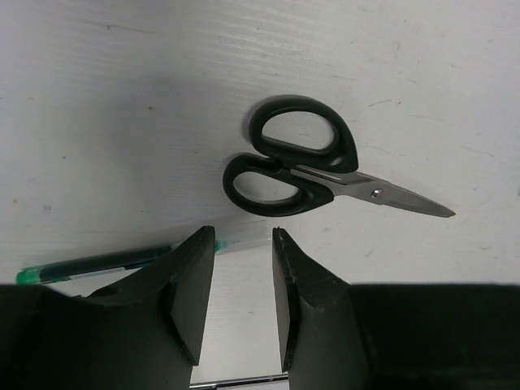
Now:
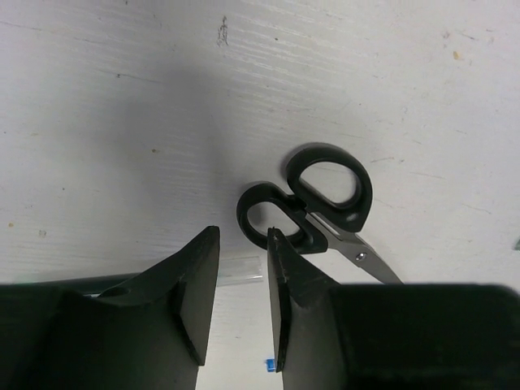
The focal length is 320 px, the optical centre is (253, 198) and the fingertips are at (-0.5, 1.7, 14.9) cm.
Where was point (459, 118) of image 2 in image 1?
[453, 51]
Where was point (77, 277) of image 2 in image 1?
[82, 256]
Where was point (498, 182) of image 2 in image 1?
[498, 121]
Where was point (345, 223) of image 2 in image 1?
[335, 167]
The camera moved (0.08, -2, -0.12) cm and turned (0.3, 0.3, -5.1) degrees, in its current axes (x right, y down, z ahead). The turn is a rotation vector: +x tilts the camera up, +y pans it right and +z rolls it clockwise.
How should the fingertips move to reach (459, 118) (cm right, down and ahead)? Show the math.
Match in image 1: (453, 51)
Lens distortion: small
Corrected for the turn = (453, 51) rotated by (-0.3, -0.3, 5.1) degrees = (462, 72)
Disparity in y = 72 − 118 = -46 px
Pixels from centre = 72 − 198 = -126 px
Depth = (focal length × move down − pixels from centre × move ahead) / disparity = (320 × (-2) − (-126) × (-0.12)) / (-46) = (-640 − 15.12) / (-46) = -655.12 / (-46) = 14.2 cm
Right of the camera ≈ 9.3 cm
Down from the camera ≈ -3.6 cm
Offset = (right, down, depth) − fingertips = (9.3, -3.6, 14.2) − (-0.5, 1.7, 14.9) = (9.8, -5.3, -0.7) cm
Would the fingertips close on that exact spot? no
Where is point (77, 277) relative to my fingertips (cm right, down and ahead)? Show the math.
Match in image 1: (82, 256)
Lens distortion: small
Corrected for the turn = (82, 256) rotated by (-0.3, -0.3, 5.1) degrees = (75, 242)
Disparity in y = 242 − 277 = -35 px
Pixels from centre = 242 − 198 = 44 px
Depth = (focal length × move down − pixels from centre × move ahead) / disparity = (320 × (-2) − 44 × (-0.12)) / (-35) = (-640 − (-5.28)) / (-35) = -634.72 / (-35) = 18.1 cm
Right of the camera = (x − centre x) × depth / focal length = (77 − 253) × 18.1 / 320 = -10.0 cm
Down from the camera = (y − centre y) × depth / focal length = (277 − 198) × 18.1 / 320 = 4.5 cm
Offset = (right, down, depth) − fingertips = (-10.0, 4.5, 18.1) − (-0.5, 1.7, 14.9) = (-9.5, 2.8, 3.2) cm
Would the fingertips close on that exact spot? no
